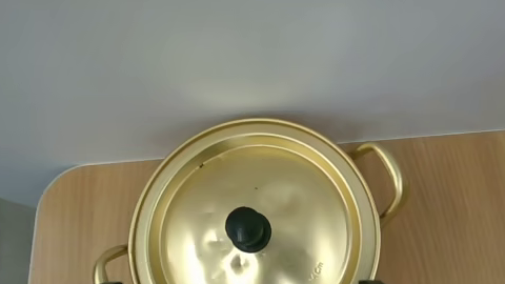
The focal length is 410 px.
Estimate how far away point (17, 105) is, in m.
0.269
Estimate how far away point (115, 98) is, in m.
0.268
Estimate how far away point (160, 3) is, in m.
0.182
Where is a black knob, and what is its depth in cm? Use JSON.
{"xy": [247, 226], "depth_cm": 26.0}
